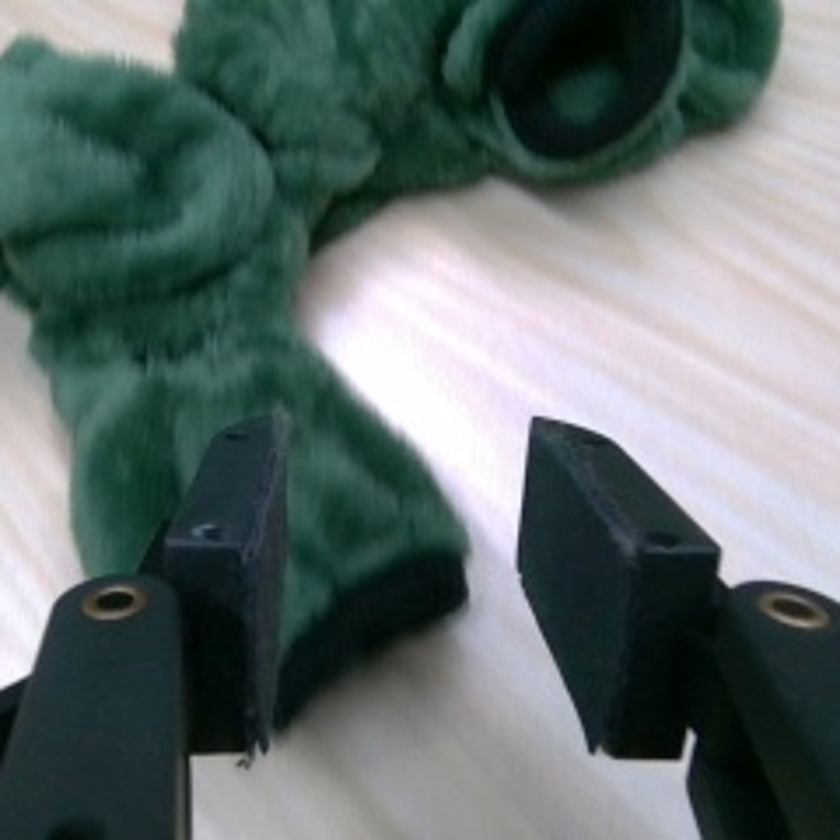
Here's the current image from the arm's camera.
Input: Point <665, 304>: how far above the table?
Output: 0 cm
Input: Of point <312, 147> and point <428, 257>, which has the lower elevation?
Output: point <428, 257>
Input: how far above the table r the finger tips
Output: 5 cm
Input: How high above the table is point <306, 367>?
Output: 2 cm
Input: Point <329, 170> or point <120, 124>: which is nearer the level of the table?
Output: point <329, 170>
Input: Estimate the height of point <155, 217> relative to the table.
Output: 4 cm
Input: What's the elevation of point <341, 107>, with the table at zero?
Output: 3 cm
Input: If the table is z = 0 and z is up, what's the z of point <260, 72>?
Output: 4 cm
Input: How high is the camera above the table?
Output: 15 cm
